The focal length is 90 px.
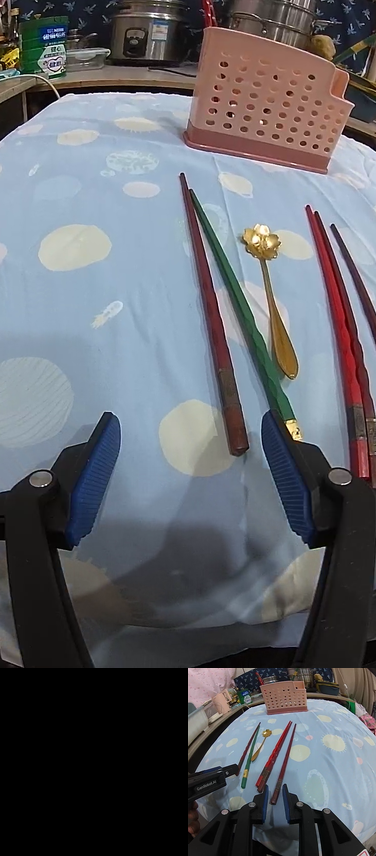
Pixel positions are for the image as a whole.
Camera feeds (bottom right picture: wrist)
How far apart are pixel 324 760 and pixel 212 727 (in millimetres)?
580

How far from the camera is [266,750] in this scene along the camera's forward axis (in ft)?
0.67

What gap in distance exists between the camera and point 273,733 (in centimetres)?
24.7

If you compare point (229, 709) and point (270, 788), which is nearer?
point (270, 788)

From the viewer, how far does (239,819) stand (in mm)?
53

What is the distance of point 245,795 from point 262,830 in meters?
0.07

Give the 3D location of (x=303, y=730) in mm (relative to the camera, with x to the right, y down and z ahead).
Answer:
(58, -85, 232)

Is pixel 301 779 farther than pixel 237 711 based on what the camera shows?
No

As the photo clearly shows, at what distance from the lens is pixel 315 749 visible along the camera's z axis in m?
0.18

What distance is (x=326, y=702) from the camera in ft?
1.48

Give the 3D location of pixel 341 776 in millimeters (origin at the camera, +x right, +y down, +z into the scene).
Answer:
(104, 24, 129)

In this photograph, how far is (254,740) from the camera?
9.49 inches

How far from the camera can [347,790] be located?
111mm

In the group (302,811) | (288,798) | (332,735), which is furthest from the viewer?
(332,735)

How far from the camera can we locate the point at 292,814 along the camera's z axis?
67 millimetres

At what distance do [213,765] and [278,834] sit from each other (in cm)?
24.8

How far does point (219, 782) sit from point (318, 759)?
165 mm

